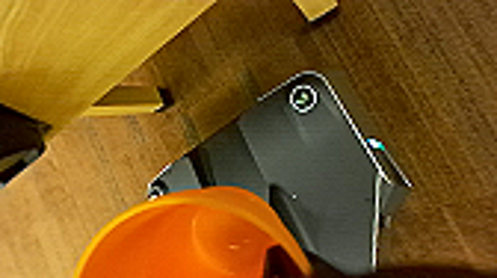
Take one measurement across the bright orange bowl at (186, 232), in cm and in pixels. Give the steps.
Actual span ~ 8.4 cm
Opposite edges: (102, 232), (288, 232)
Span in the image = 288 - 102 = 186 px
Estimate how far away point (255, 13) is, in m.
0.861
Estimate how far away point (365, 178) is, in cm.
48.8
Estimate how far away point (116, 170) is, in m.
1.341
